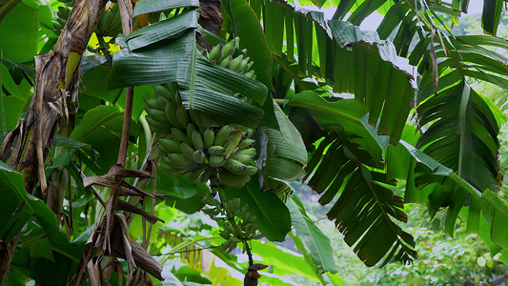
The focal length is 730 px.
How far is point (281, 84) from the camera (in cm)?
402.1
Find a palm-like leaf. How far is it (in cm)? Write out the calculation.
Position in the image: (361, 203)
Endpoints: (324, 141), (403, 262)
Size in pixels = √((403 - 324)² + (262 - 141)²) = 145 px
True size ≈ 83.0 cm
Depth = focal length × true size / size in pixels = 730 × 83.0 / 145 = 417.9 cm
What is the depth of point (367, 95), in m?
3.447
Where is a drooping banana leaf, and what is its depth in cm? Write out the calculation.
Position in the image: (184, 69)
Endpoints: (117, 38), (262, 112)
Size in pixels = √((262 - 117)² + (112 - 38)²) = 163 px
True size ≈ 54.2 cm
Depth = focal length × true size / size in pixels = 730 × 54.2 / 163 = 242.7 cm
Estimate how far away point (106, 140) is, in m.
3.916
